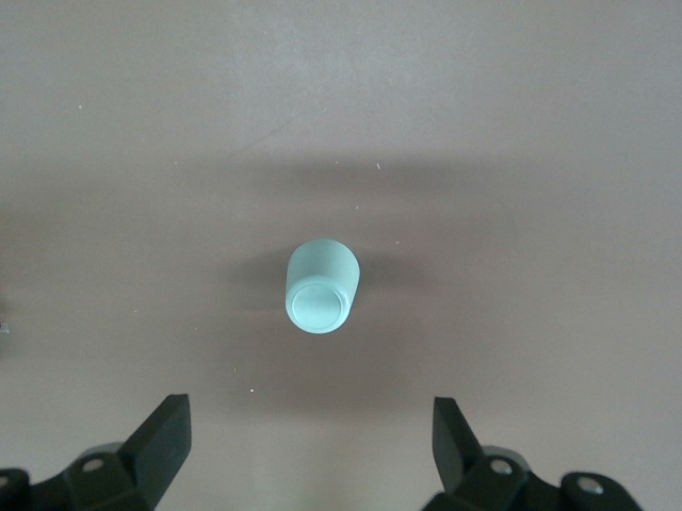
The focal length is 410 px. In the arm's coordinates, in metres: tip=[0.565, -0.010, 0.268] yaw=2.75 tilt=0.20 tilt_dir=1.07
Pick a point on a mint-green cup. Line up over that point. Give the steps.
Mint-green cup: pixel (323, 272)
Spot straight below the gripper: (336, 233)
Error right in the image ~ -0.010 m
Error up in the image ~ -0.017 m
Image right, in the arm's axes = (cos(yaw), sin(yaw)) = (cos(2.75), sin(2.75)) = (-0.924, 0.382)
Image up, in the arm's axes = (-sin(yaw), cos(yaw)) = (-0.382, -0.924)
Move = error right * image right + error up * image up = -0.010 * (-0.924, 0.382) + (-0.017) * (-0.382, -0.924) = (0.016, 0.012) m
New position = tip + move = (0.565, -0.010) + (0.016, 0.012) = (0.581, 0.002) m
Length of the move = sqrt(0.016**2 + 0.012**2) = 0.02000 m
Lined up before the move (within 0.02 m)? 0.02000 >= 0.02, so no
